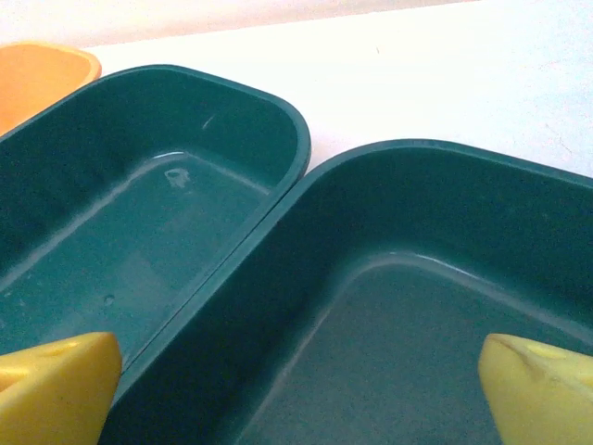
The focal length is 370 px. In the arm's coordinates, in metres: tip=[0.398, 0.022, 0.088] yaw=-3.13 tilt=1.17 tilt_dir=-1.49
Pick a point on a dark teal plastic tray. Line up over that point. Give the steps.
Dark teal plastic tray: at (340, 328)
Spot straight below the gripper: (323, 415)
Gap right in the image ≈ 0.008 m
Gap up in the image ≈ 0.037 m
Image right, in the arm's axes = (cos(yaw), sin(yaw)) = (cos(-3.13), sin(-3.13)) = (-1.000, -0.012)
Image up, in the arm's axes = (-sin(yaw), cos(yaw)) = (0.012, -1.000)
Move = gap right × image right + gap up × image up = 0.008 × (-1.000, -0.012) + 0.037 × (0.012, -1.000) = (-0.008, -0.037) m
Target = tip + move = (0.398, 0.022) + (-0.008, -0.037) = (0.390, -0.015) m
Distance to move = √((-0.008)² + (-0.037)²) = 0.038 m
Lined up before the move (within 0.02 m)? 0.038 ≥ 0.02, so no
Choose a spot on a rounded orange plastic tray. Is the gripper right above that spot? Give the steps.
Rounded orange plastic tray: at (40, 73)
Spot straight below the gripper: (323, 415)
Gap right in the image ≈ -0.230 m
Gap up in the image ≈ 0.260 m
Image right, in the arm's axes = (cos(yaw), sin(yaw)) = (cos(-3.13), sin(-3.13)) = (-1.000, -0.012)
Image up, in the arm's axes = (-sin(yaw), cos(yaw)) = (0.012, -1.000)
Move = gap right × image right + gap up × image up = -0.230 × (-1.000, -0.012) + 0.260 × (0.012, -1.000) = (0.233, -0.257) m
Target = tip + move = (0.398, 0.022) + (0.233, -0.257) = (0.631, -0.235) m
Distance to move = √(0.233² + (-0.257)²) = 0.347 m
Lined up (within 0.02 m)? 0.347 ≥ 0.02, so no
